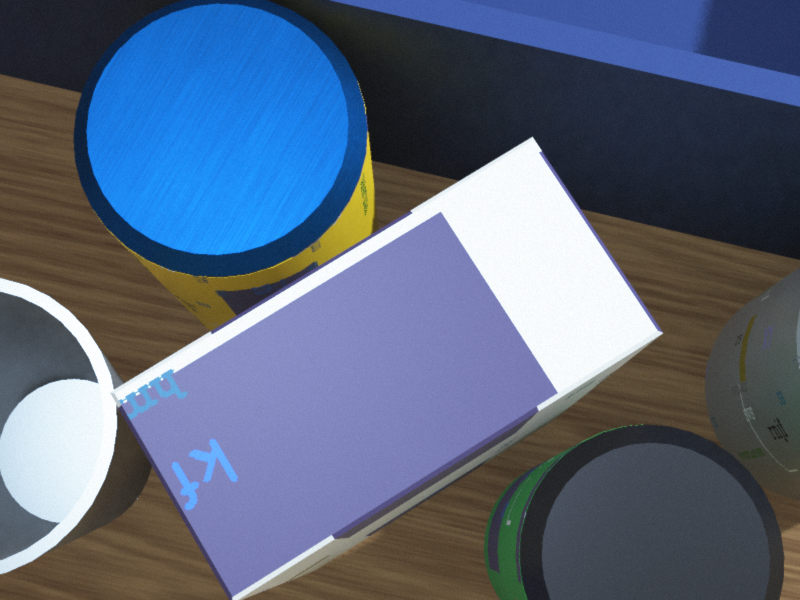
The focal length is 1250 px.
* **the can located at (226,151) depth (from camera):** 275 millimeters.
* **range to the box located at (386,373):** 209 millimeters.
* **the can located at (226,151) distance from the point at (356,317):** 80 millimeters.
* **camera depth of the point at (20,54):** 381 millimeters.
* **the point at (356,317) depth estimate:** 210 millimeters.
* **depth reading for the point at (125,487):** 336 millimeters.
* **relative depth the point at (33,349) wrt the point at (504,541):** 57 millimeters.
* **the point at (770,344) observed depth:** 312 millimeters.
